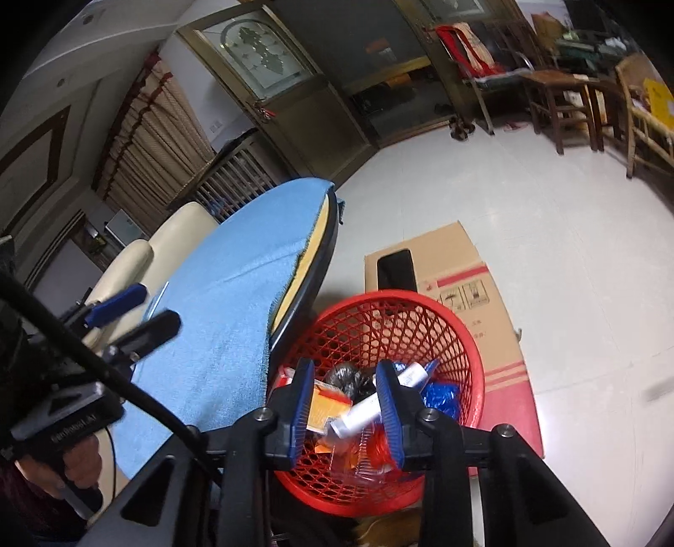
From where the picture was taken, the flat cardboard box at pixel (455, 261) is about 0.44 m away.
The distance from the camera to the red basket at pixel (472, 362) is 0.19 m.
For the point at (212, 109) versus the orange box at pixel (327, 406), closer to the camera is the orange box at pixel (327, 406).
In camera coordinates, the point at (300, 163) has a depth of 1.87 m.
The point at (254, 343) is at a depth of 0.28 m.
As far as I can tell, the point at (316, 401) is 0.29 m from the camera.
Seen from the camera, the point at (431, 94) lies at a depth of 1.89 m.
